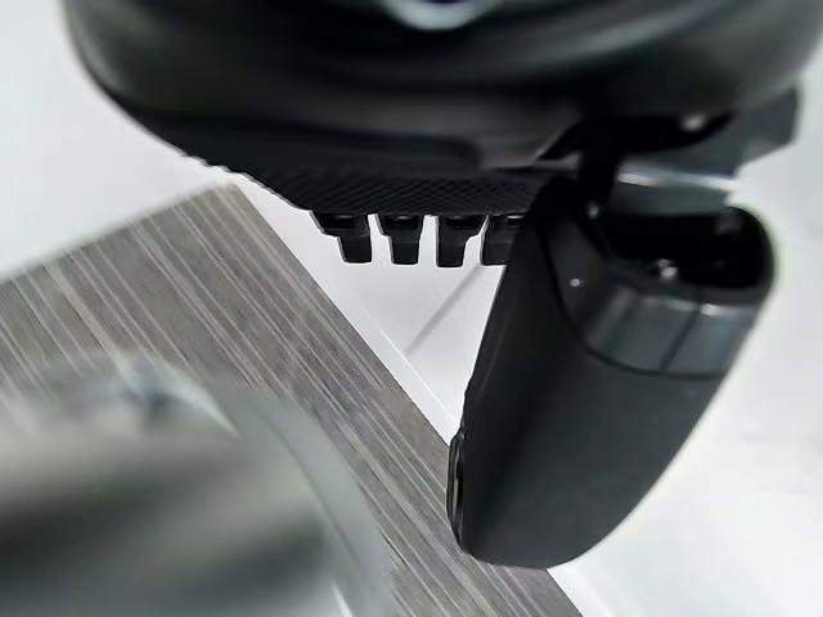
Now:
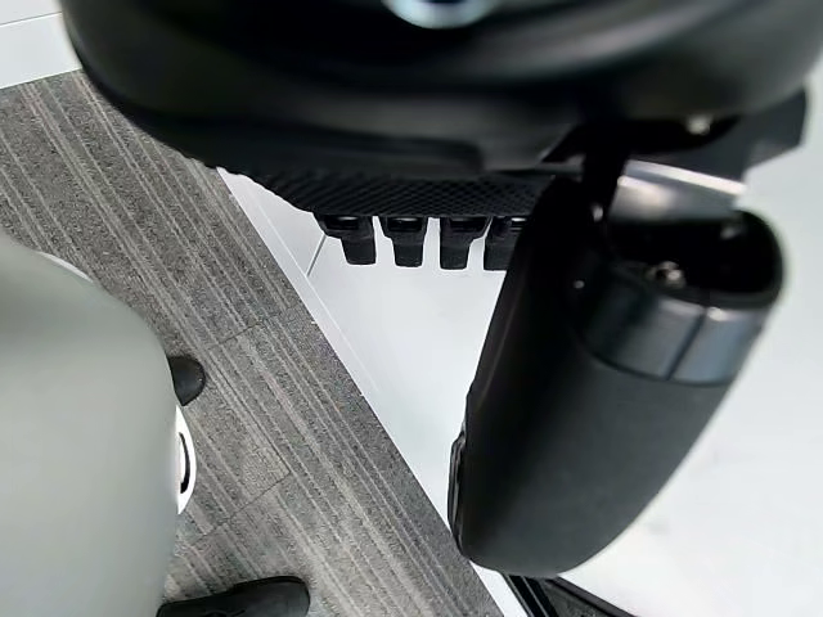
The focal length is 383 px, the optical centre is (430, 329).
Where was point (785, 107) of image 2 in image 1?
on the gripper
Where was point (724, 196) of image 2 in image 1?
on the gripper
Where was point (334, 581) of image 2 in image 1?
out of view
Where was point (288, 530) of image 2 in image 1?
out of view
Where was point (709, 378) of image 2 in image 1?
on the gripper
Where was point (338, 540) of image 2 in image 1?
out of view
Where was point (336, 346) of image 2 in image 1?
[441, 415]
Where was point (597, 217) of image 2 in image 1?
on the gripper
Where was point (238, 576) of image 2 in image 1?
out of view
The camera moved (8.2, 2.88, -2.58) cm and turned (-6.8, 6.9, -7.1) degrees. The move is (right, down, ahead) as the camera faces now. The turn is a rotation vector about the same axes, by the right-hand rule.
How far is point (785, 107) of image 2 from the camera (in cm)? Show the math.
Same point in image 1: it moves with the camera, so can't triangulate
Depth by eye ≈ 4.3 cm
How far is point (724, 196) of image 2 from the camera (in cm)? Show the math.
Same point in image 1: it moves with the camera, so can't triangulate
Depth by eye ≈ 4.0 cm
